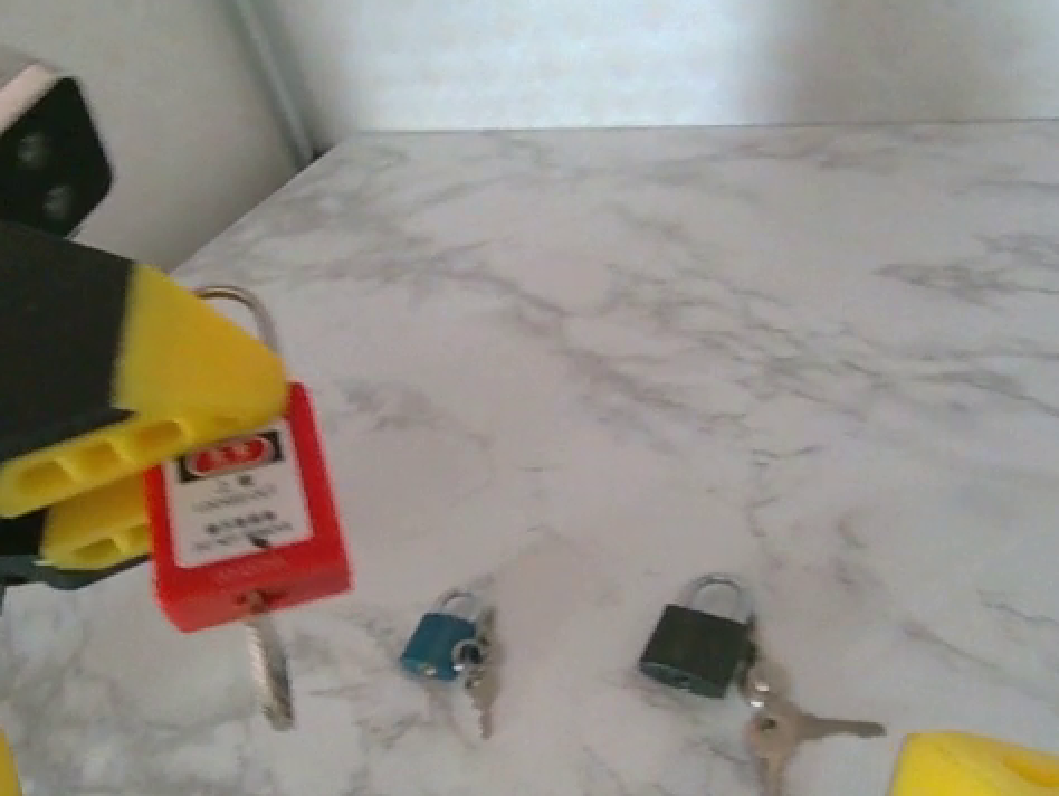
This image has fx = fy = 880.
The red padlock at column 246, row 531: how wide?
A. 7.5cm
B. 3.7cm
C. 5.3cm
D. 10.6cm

B

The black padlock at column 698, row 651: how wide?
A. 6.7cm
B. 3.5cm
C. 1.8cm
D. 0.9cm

B

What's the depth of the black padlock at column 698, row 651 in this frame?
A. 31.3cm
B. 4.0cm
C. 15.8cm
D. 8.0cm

A

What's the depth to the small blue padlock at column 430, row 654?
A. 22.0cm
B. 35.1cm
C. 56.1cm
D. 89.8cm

B

